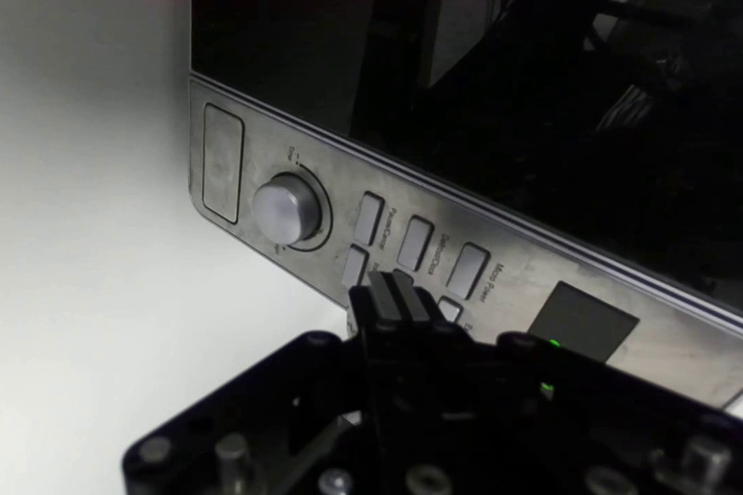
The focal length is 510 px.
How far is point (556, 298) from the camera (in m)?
0.167
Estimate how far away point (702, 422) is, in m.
0.099
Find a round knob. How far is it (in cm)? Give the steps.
Location: (286, 210)
Edges: (271, 179), (302, 240)
Span in the image = √((302 - 271)² + (240 - 179)²) = 68 px
Physical span ≈ 3.0 cm
Depth = focal length × physical span / span in the image = 510 × 3.0 / 68 = 22.5 cm
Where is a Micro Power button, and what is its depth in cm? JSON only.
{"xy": [468, 271], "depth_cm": 18.4}
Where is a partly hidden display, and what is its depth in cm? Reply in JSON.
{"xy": [582, 318], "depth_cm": 16.4}
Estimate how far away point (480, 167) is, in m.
0.168
